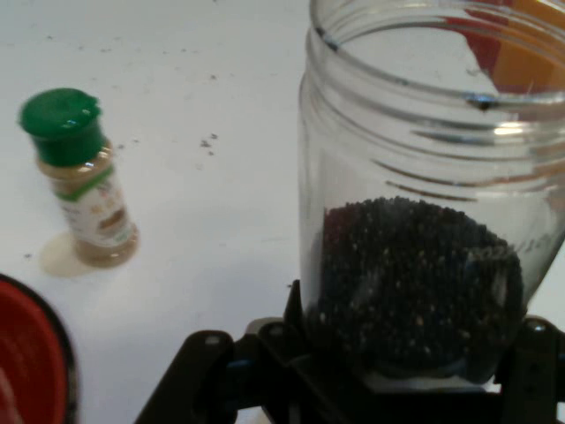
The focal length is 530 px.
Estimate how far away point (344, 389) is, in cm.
10.2
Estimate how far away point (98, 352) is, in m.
0.282
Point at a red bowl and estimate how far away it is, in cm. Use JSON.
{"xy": [38, 384], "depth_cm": 23.3}
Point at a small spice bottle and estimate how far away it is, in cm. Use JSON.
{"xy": [59, 117], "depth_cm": 25.5}
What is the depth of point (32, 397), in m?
0.241
